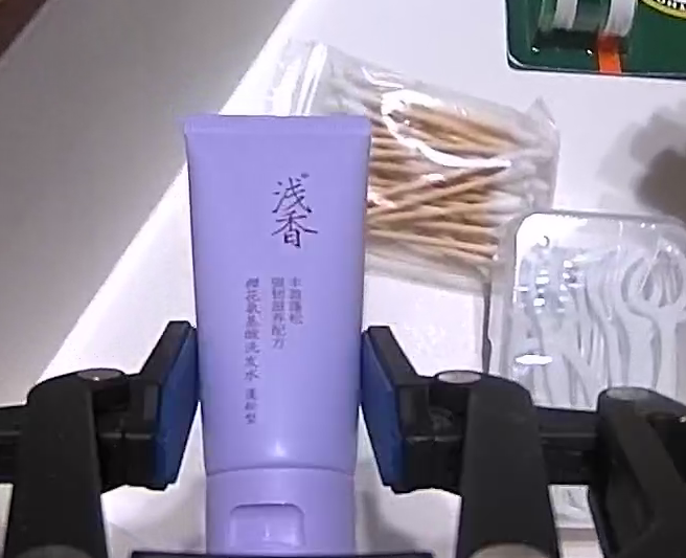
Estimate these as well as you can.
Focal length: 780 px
> What depth does the camera see the spot at (25,347) at? Reply in plain English.
Depth: 22.3 centimetres.
> Are the camera and the spot at (333,200) less than 40 centimetres apart?
yes
> Estimate the distance between the camera and the purple tube at pixel (271,280). Reply in plain English.
It's 14.9 centimetres away.
> Do you think the spot at (234,493) or the spot at (681,364) is closer to the camera? Reply in plain English.
The spot at (234,493) sits closer.
> Tell me whether the spot at (414,236) is closer to the camera than the spot at (481,409).
no
> Find the distance between the spot at (176,36) and the spot at (234,493). Reply in plain English.
14.2 centimetres or so.
